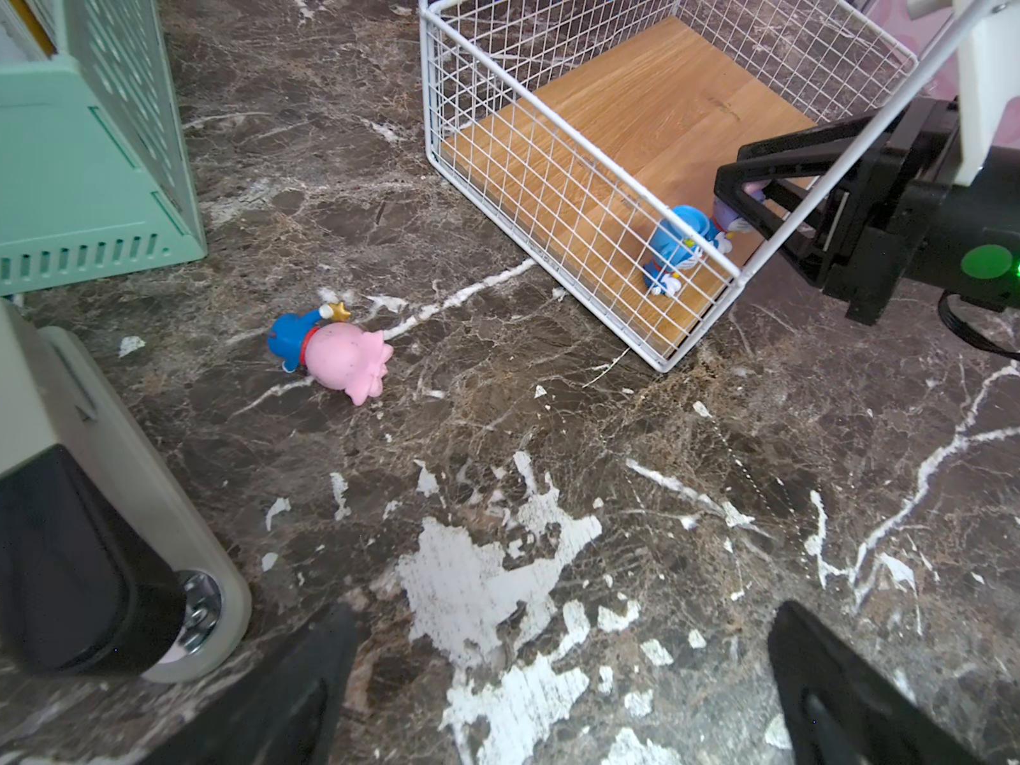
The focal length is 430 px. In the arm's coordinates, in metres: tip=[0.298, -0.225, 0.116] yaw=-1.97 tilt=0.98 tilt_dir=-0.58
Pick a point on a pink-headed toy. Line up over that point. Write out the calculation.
Pink-headed toy: pixel (346, 357)
Going straight down, the gripper lands at: (498, 624)
Offset right in the image ≈ -0.077 m
Offset up in the image ≈ 0.098 m
Image right, in the arm's axes = (cos(yaw), sin(yaw)) = (cos(-1.97), sin(-1.97)) = (-0.389, -0.921)
Image up, in the arm's axes = (-sin(yaw), cos(yaw)) = (0.921, -0.389)
Move = offset right * image right + offset up * image up = -0.077 * (-0.389, -0.921) + 0.098 * (0.921, -0.389) = (0.120, 0.033) m
New position = tip + move = (0.298, -0.225) + (0.120, 0.033) = (0.418, -0.192) m
Distance to move = sqrt(0.120^2 + 0.033^2) = 0.124 m
Lined up to begin with (within 0.02 m)? 0.124 >= 0.02, so no
